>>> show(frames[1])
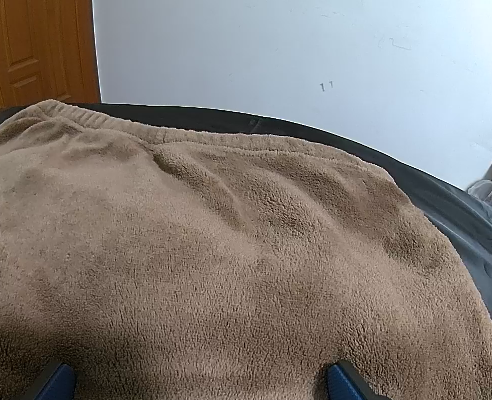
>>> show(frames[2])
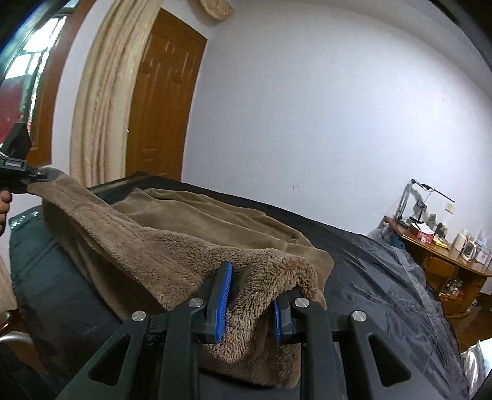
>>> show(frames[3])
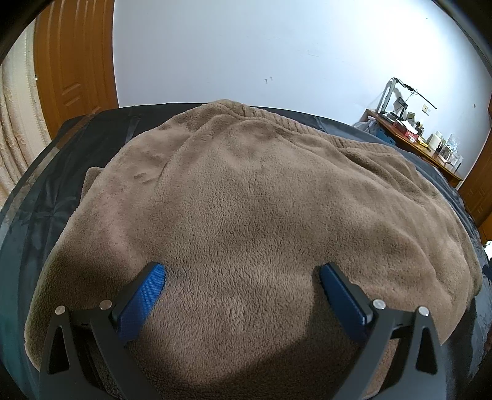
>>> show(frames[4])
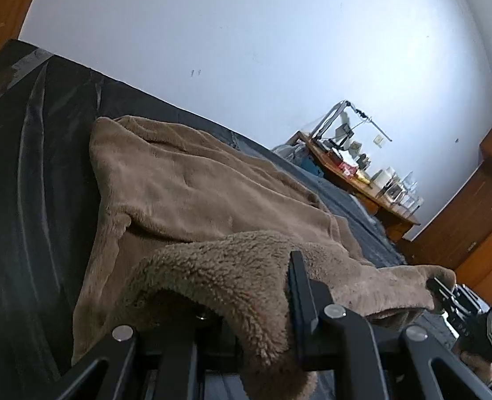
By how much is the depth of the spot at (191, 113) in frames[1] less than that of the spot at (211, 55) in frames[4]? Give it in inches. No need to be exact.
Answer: 44 inches
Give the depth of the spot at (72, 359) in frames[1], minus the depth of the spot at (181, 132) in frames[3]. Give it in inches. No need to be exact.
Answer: -3 inches
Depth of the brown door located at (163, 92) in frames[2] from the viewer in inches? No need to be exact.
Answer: 52 inches
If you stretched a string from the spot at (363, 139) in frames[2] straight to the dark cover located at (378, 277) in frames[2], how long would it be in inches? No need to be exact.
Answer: 55 inches
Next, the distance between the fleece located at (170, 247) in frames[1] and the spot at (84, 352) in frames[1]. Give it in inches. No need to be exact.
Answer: 2 inches
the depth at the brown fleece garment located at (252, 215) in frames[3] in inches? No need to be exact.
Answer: 4 inches
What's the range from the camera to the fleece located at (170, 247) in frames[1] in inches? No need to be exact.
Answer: 5 inches
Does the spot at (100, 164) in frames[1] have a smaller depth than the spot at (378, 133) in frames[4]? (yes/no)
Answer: Yes
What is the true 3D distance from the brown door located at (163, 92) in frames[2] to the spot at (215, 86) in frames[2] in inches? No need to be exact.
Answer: 22 inches
